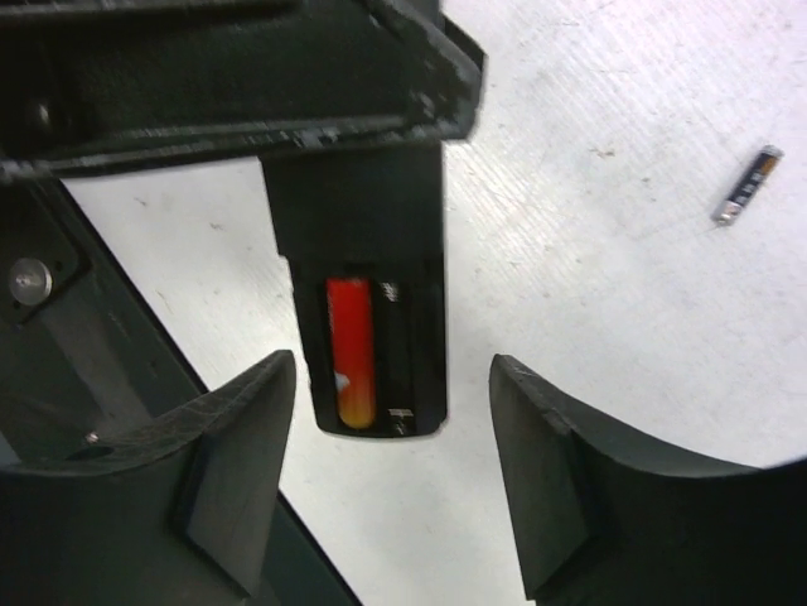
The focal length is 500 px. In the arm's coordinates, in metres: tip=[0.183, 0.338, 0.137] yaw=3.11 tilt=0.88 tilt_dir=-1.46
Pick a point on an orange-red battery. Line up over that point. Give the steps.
Orange-red battery: at (348, 296)
Where the gripper would land: (390, 363)
Gap right in the picture ≈ -0.003 m
Gap up in the picture ≈ 0.020 m
Picture right, in the arm's axes = (cos(yaw), sin(yaw)) = (cos(3.11), sin(3.11)) = (-1.000, 0.032)
Picture up, in the arm's axes = (-sin(yaw), cos(yaw)) = (-0.032, -1.000)
Move = gap right × picture right + gap up × picture up = -0.003 × (-1.000, 0.032) + 0.020 × (-0.032, -1.000) = (0.002, -0.020) m
Goal = tip + move = (0.183, 0.338) + (0.002, -0.020) = (0.185, 0.318) m
Distance to move = √(0.002² + (-0.020)²) = 0.02010 m
Already lined up (within 0.02 m)? 0.02010 ≥ 0.02, so no
